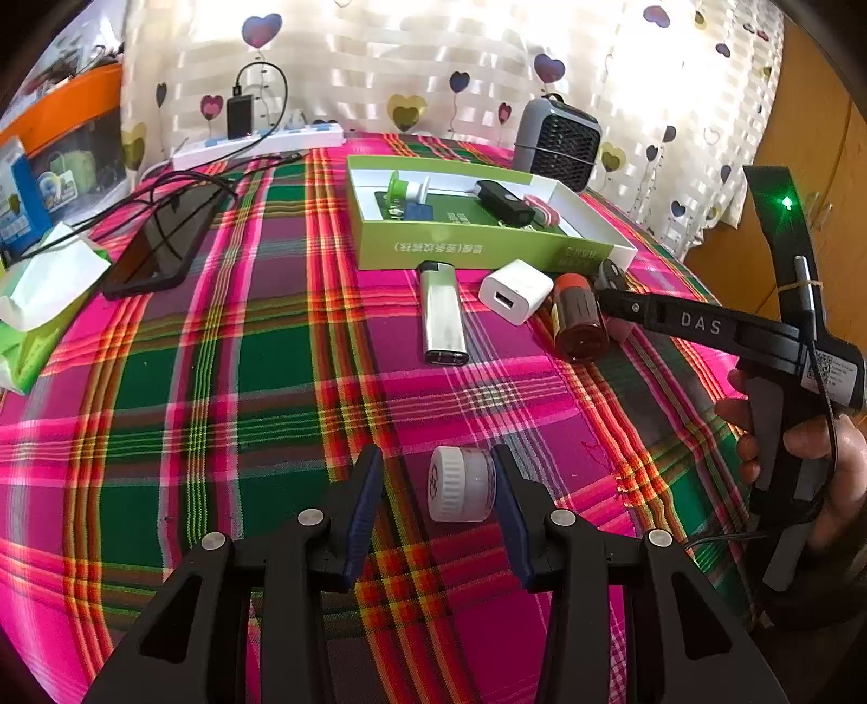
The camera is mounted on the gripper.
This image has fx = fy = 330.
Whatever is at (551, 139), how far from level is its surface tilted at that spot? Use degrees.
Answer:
83
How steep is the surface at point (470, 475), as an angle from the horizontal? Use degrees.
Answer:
11
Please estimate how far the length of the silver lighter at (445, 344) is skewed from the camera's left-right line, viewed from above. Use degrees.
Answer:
85
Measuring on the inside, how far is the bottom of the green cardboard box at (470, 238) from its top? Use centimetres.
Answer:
3.3
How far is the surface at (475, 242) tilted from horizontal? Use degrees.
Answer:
90
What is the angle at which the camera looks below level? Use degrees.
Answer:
47
